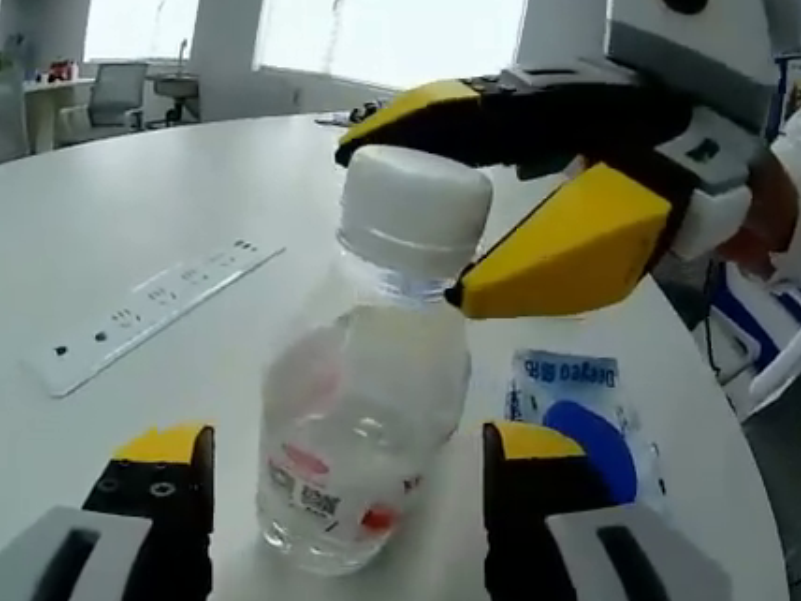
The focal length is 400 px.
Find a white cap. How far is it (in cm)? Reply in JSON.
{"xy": [414, 208], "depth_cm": 7.3}
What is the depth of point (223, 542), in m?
0.141
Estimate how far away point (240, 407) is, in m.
0.222
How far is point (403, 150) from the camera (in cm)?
8.8
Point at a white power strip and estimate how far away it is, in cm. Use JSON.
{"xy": [160, 315], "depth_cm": 28.1}
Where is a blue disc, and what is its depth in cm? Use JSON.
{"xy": [581, 420], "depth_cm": 23.0}
